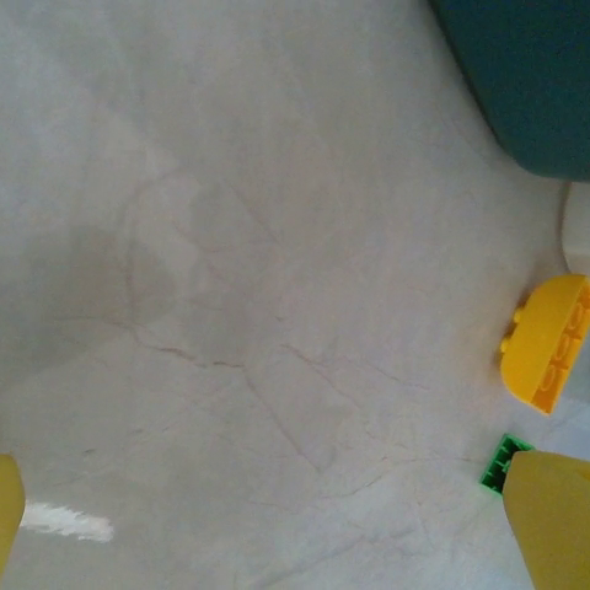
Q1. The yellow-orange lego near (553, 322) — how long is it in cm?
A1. 6.1

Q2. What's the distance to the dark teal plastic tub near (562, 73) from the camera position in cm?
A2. 12.8

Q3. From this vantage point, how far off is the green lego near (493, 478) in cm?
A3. 26.2

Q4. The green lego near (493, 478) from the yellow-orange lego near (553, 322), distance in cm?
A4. 9.9

